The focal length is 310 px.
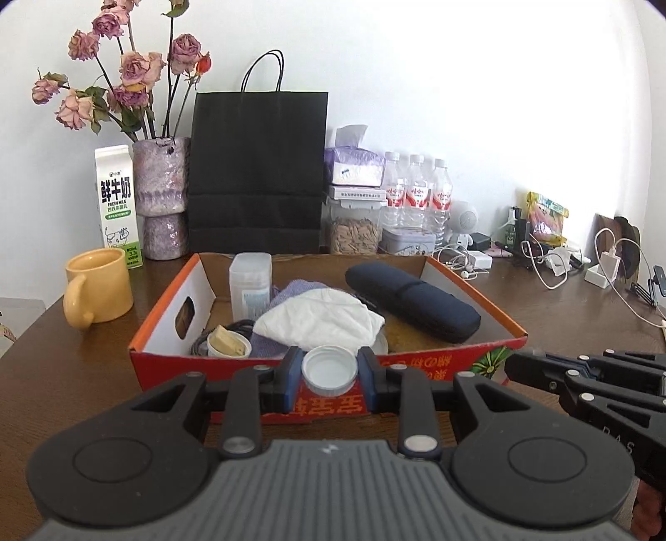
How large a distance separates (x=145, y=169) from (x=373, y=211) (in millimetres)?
449

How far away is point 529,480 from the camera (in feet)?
0.133

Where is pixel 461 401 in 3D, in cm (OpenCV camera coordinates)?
(3.9, 3.7, 8.2)

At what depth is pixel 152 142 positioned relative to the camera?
460mm

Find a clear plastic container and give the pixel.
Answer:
[249, 283]

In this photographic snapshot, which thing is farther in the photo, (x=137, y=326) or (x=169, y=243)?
(x=169, y=243)

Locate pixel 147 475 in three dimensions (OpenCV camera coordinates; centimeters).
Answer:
(-3.5, 3.8, 4.3)

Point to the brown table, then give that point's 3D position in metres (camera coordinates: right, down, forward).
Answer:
(561, 316), at (0.411, 0.068, 0.438)

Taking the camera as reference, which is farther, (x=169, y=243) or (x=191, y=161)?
(x=169, y=243)

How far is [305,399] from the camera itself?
21.7 cm

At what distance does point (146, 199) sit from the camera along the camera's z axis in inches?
19.66

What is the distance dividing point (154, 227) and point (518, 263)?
85.9 cm

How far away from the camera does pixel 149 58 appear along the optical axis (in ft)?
1.139

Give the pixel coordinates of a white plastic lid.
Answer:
(329, 370)

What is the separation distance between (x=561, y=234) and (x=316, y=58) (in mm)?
884

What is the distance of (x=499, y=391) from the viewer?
8.1 centimetres

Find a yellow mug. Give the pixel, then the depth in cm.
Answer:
(97, 289), 31.3 cm

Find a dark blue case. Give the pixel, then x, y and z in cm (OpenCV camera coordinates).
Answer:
(411, 301), at (7.2, 2.1, 27.1)

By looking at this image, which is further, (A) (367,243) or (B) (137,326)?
(A) (367,243)

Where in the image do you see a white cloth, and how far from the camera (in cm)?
(320,318), 27.1 cm

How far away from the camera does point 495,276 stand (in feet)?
1.987

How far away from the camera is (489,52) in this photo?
59.8cm

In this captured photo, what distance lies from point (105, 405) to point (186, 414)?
0.233m
